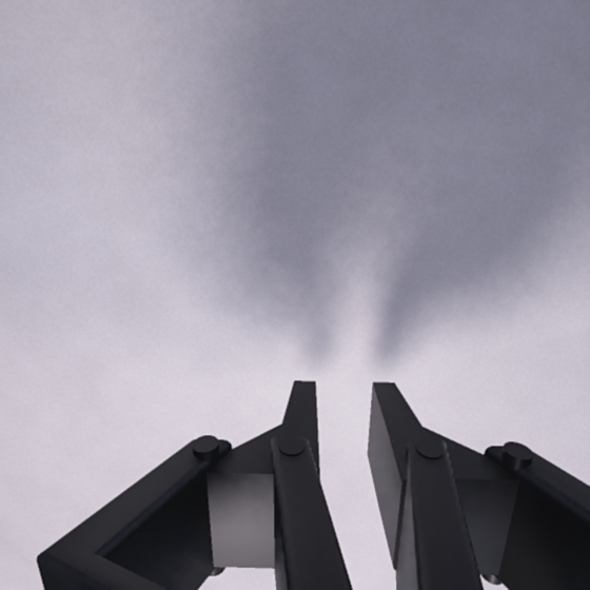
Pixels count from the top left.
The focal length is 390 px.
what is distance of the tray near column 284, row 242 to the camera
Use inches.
4
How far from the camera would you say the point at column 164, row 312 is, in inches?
4
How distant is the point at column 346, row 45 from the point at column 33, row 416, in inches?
6
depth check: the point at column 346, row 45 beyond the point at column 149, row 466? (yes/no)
no
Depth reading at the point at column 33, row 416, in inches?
5
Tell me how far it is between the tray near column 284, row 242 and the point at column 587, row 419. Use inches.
4
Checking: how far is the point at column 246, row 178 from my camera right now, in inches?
4
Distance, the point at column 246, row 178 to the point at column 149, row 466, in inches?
4
